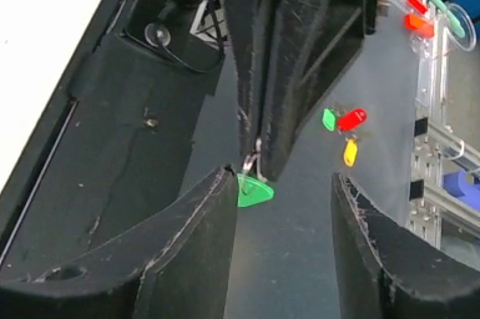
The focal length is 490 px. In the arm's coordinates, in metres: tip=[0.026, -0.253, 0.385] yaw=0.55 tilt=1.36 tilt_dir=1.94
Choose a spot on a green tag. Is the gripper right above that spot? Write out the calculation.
Green tag: at (254, 192)
Spot straight below the gripper: (13, 275)
Offset right in the image ≈ 0.020 m
Offset up in the image ≈ 0.008 m
Image right, in the arm's axes = (cos(yaw), sin(yaw)) = (cos(0.55), sin(0.55)) = (0.853, 0.523)
Image up, in the arm's axes = (-sin(yaw), cos(yaw)) = (-0.523, 0.853)
Move = offset right * image right + offset up * image up = 0.020 * (0.853, 0.523) + 0.008 * (-0.523, 0.853) = (0.013, 0.017) m
New position = tip + move = (0.026, -0.253) + (0.013, 0.017) = (0.039, -0.236) m
Length of the move = sqrt(0.013^2 + 0.017^2) = 0.021 m
Lined up (within 0.02 m)? 0.021 >= 0.02, so no
